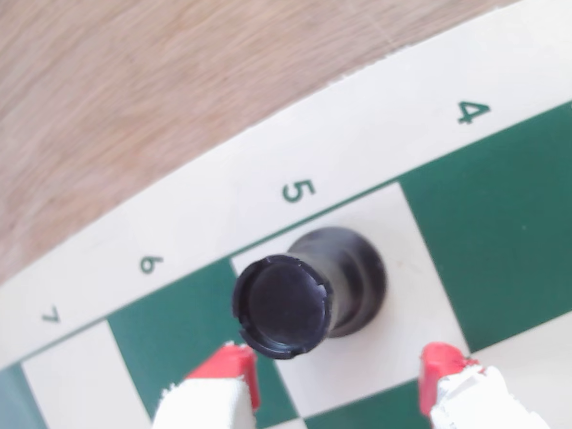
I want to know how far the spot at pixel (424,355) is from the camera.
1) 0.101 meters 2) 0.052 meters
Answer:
1) 0.101 meters
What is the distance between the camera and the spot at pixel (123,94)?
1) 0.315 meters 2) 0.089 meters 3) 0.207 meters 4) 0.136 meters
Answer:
4) 0.136 meters
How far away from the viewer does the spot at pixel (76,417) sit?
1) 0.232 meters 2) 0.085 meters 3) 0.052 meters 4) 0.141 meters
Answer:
4) 0.141 meters
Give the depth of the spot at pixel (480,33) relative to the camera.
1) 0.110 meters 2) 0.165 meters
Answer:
1) 0.110 meters
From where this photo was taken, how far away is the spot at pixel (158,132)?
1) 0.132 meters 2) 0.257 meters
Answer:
1) 0.132 meters
